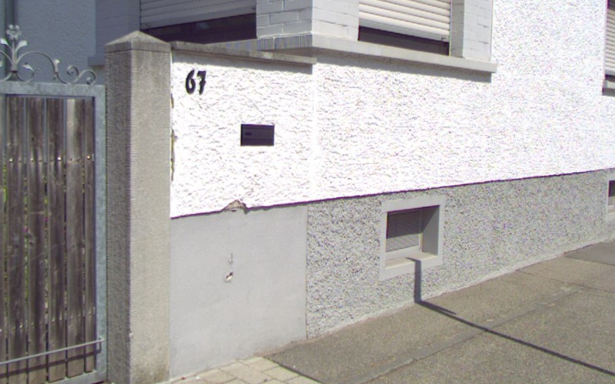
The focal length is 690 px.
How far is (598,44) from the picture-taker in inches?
336

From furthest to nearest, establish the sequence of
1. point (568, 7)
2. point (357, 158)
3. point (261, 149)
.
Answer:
point (568, 7)
point (357, 158)
point (261, 149)

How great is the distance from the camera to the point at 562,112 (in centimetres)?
779

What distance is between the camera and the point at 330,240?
4.82 meters

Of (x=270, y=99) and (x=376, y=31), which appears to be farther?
(x=376, y=31)

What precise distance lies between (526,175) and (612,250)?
195cm

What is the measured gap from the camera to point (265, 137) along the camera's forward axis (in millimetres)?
4148

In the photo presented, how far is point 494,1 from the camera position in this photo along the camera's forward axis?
6.41m

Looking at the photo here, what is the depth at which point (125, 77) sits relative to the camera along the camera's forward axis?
345 cm

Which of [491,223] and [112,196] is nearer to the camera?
[112,196]

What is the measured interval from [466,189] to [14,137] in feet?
13.7

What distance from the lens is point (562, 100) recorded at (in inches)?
304

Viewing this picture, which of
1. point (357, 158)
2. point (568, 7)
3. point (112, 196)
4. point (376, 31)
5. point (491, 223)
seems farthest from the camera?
point (568, 7)

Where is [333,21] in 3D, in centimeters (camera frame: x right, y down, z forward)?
(17, -112, 464)

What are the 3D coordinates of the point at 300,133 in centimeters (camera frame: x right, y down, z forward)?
(-5, -37, 445)

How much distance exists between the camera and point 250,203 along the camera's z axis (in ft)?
13.6

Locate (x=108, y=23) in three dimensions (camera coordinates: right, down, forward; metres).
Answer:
(-1.79, -1.46, 5.98)

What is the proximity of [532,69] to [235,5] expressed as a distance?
3.46 metres

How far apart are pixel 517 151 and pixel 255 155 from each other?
3.69m

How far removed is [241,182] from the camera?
13.4 feet

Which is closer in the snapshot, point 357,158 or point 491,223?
point 357,158

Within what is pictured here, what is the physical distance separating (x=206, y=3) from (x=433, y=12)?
1943 millimetres

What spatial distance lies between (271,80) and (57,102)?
137cm
